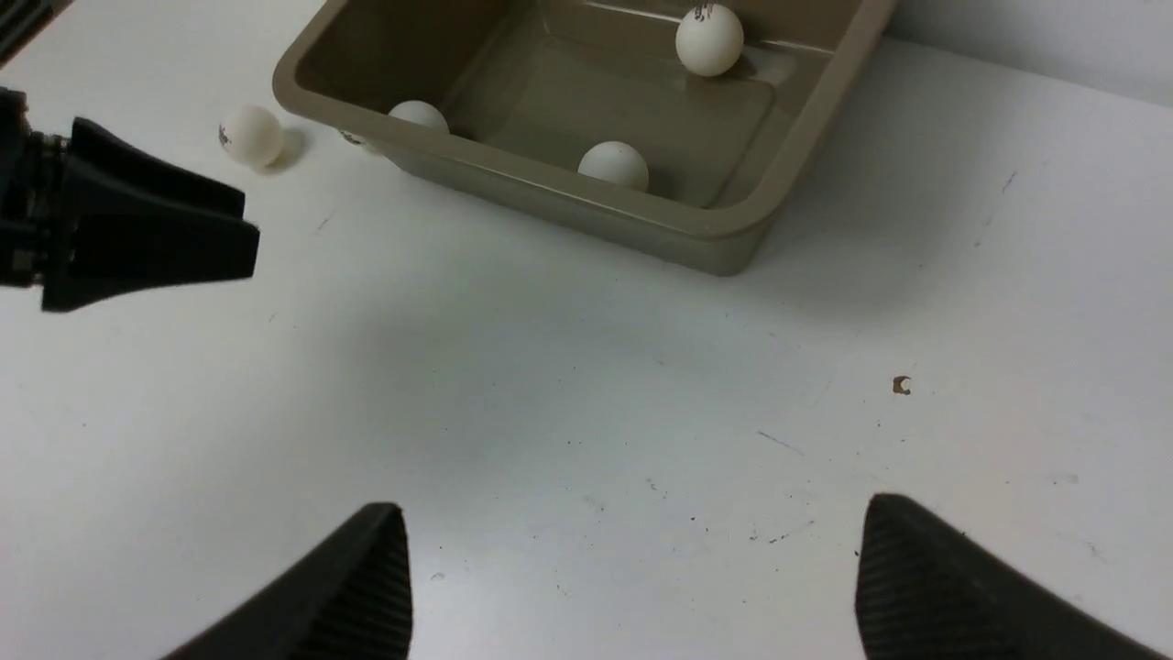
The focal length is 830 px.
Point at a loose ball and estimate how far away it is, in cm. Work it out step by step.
Location: (250, 135)
Endpoints: (233, 156), (274, 115)
Apparent span = sqrt((274 - 233)^2 + (156 - 115)^2) = 58 px
Actual span: about 3.8 cm
Distance = focal length * actual span / apparent span = 830 * 3.8 / 58 = 54.4 cm
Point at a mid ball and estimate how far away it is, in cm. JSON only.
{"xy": [613, 166], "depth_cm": 44.7}
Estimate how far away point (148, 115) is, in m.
0.642
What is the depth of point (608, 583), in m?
0.385
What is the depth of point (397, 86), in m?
0.529
